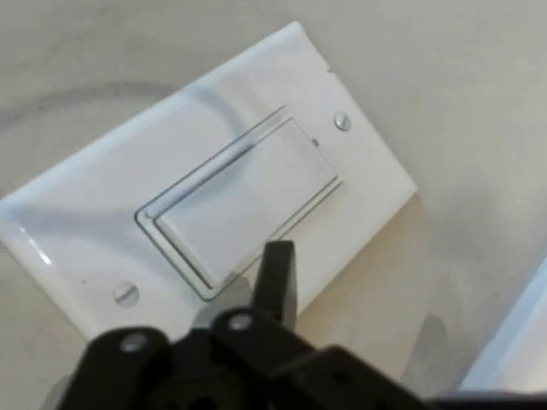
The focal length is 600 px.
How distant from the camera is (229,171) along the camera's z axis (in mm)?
189

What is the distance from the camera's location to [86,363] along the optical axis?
0.107 metres

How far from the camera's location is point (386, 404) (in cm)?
8.5

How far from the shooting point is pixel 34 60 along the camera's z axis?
17.9 cm

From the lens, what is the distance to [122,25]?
0.632ft

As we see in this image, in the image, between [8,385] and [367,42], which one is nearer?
[8,385]

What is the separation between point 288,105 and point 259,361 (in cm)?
12.0

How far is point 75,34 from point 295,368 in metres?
0.133

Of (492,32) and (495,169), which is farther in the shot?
(492,32)

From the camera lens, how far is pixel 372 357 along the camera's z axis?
0.675ft

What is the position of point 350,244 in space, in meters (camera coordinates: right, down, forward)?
(0.027, 0.014, 0.205)

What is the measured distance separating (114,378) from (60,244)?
72 millimetres

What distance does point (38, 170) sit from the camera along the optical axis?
172 millimetres

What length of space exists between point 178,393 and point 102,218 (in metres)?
0.070

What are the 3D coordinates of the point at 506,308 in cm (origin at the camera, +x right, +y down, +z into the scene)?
(9.8, 4.3, 24.0)

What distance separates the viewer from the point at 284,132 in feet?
0.664

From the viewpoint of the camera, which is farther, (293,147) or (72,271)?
(293,147)

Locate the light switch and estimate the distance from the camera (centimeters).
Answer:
[244,205], 18.8 centimeters
